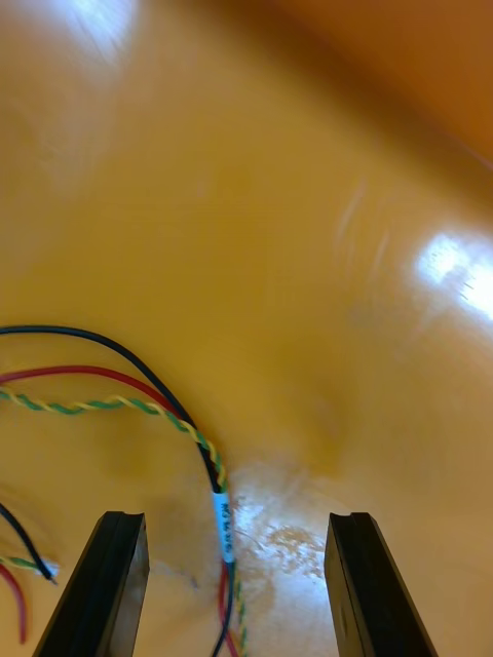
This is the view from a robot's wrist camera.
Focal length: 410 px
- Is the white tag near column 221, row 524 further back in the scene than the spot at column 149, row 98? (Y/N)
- Y
